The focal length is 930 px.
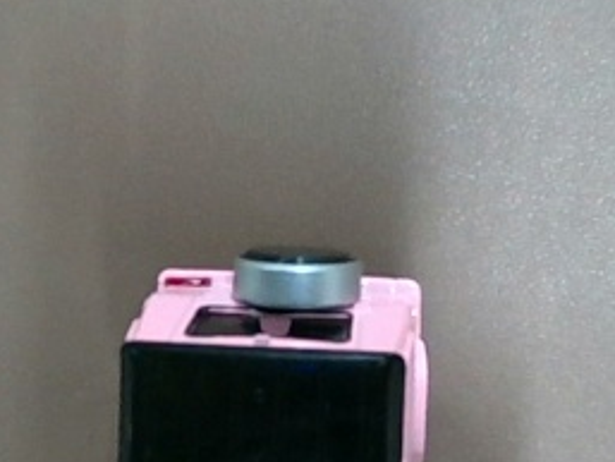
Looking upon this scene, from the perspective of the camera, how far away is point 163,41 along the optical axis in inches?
7.19

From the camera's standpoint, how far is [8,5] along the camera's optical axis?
18.4cm

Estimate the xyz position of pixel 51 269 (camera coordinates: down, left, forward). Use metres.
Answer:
(0.007, 0.052, 0.188)

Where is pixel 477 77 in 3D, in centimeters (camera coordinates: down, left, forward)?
(-3.0, -3.3, 17.9)

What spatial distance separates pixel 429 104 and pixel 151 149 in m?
0.056

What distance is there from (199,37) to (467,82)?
53 millimetres

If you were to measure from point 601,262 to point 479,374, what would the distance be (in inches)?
1.28

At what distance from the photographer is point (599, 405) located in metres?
0.183

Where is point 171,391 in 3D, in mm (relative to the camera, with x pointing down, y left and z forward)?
(22, 19, 130)

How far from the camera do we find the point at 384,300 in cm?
15.7

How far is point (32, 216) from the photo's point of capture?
188mm

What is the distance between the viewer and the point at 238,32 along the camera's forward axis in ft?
0.596

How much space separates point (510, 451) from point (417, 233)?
1.85 inches

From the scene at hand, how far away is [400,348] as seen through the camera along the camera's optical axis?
0.433 feet

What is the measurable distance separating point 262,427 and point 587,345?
8.1 centimetres

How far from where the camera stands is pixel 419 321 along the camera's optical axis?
6.98 inches

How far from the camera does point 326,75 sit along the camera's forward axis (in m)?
0.181
